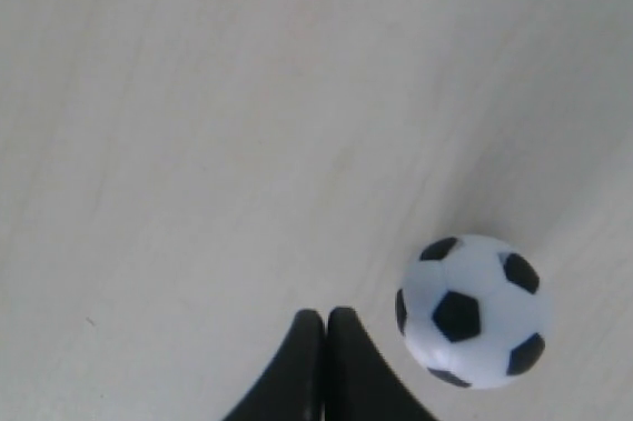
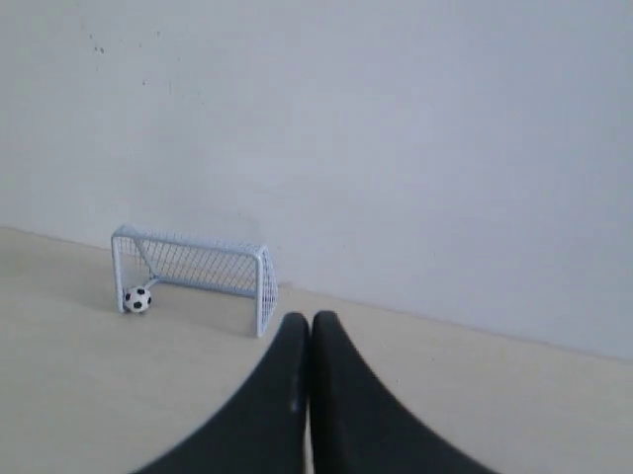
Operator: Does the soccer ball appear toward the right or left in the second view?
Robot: Left.
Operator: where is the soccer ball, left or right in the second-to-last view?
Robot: Right.
